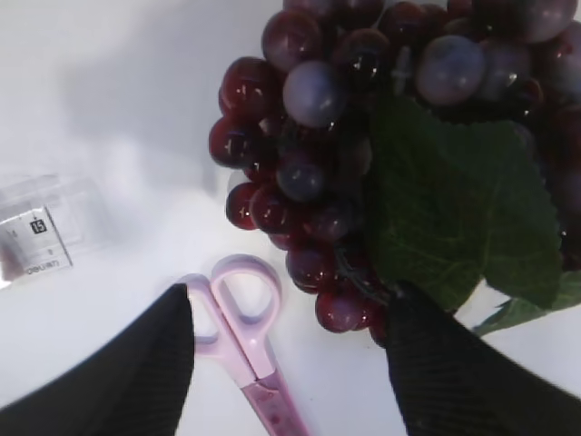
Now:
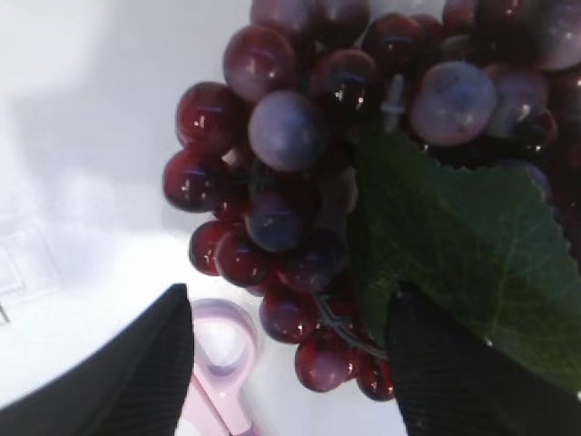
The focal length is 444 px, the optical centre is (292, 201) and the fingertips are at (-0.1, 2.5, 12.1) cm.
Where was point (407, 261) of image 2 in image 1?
[413, 208]
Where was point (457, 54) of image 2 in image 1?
[456, 33]
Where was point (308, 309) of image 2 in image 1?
[328, 257]
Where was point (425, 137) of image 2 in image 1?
[427, 97]
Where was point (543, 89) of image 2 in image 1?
[526, 60]
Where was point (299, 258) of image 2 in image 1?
[320, 211]
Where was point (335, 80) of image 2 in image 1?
[354, 53]
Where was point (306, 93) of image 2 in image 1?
[330, 62]
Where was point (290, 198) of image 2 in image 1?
[315, 155]
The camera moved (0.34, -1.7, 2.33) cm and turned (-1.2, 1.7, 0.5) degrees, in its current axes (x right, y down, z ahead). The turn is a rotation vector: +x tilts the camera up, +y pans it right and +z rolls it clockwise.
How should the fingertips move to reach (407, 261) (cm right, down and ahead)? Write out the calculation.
In image 1: (413, 208)
Lens distortion: small
With the camera's turn undone = (413, 208) rotated by (1.2, -1.7, -0.5) degrees = (399, 198)
Disparity in y = 198 - 261 = -63 px
Pixels from centre = 198 - 201 = -3 px
Depth = (focal length * move down - pixels from centre * move ahead) / disparity = (444 * (-1.7) - (-3) * 2.33) / (-63) = (-754.8 - (-6.99)) / (-63) = -747.81 / (-63) = 11.9 cm
Right of the camera = (x - centre x) * depth / focal length = (407 - 292) * 11.9 / 444 = 3.1 cm
Down from the camera = (y - centre y) * depth / focal length = (261 - 201) * 11.9 / 444 = 1.6 cm
Offset = (right, down, depth) - fingertips = (3.1, 1.6, 11.9) - (-0.1, 2.5, 12.1) = (3.2, -0.9, -0.2) cm
Would closing now pinch that exact spot? maybe
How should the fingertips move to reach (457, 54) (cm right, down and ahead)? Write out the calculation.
In image 1: (456, 33)
Lens distortion: small
With the camera's turn undone = (456, 33) rotated by (1.2, -1.7, -0.5) degrees = (441, 23)
Disparity in y = 23 - 54 = -31 px
Pixels from centre = 23 - 201 = -178 px
Depth = (focal length * move down - pixels from centre * move ahead) / disparity = (444 * (-1.7) - (-178) * 2.33) / (-31) = (-754.8 - (-414.74)) / (-31) = -340.06 / (-31) = 11.0 cm
Right of the camera = (x - centre x) * depth / focal length = (457 - 292) * 11.0 / 444 = 4.1 cm
Down from the camera = (y - centre y) * depth / focal length = (54 - 201) * 11.0 / 444 = -3.6 cm
Offset = (right, down, depth) - fingertips = (4.1, -3.6, 11.0) - (-0.1, 2.5, 12.1) = (4.2, -6.1, -1.1) cm
Would closing now pinch that exact spot? no
